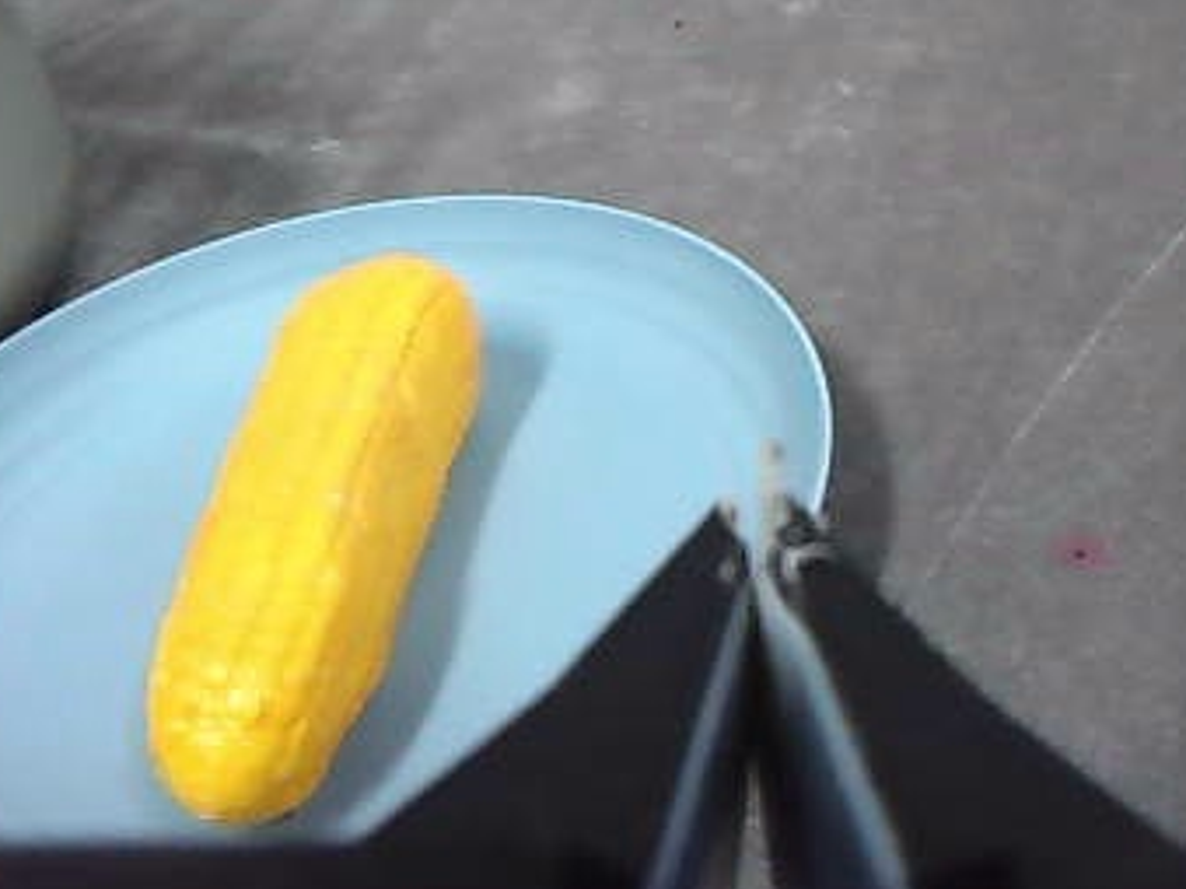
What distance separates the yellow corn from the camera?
10.2 inches
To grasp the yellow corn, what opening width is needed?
1.5 inches
